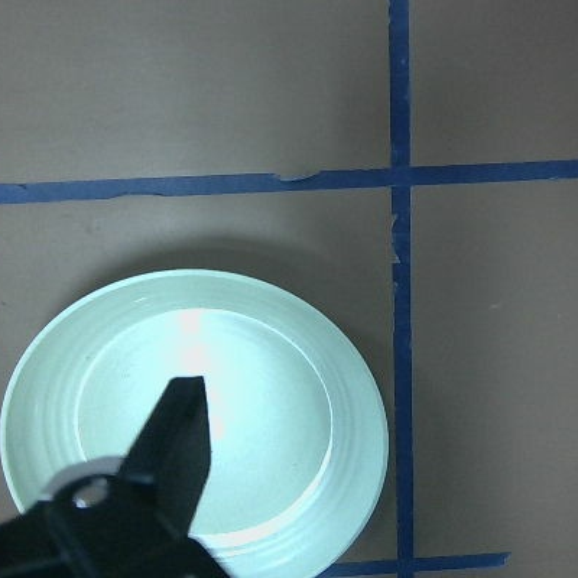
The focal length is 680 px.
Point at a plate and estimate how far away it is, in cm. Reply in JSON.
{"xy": [296, 411], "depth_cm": 36.6}
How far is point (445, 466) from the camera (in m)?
0.388
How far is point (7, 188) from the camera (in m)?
0.335
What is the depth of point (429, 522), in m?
0.397
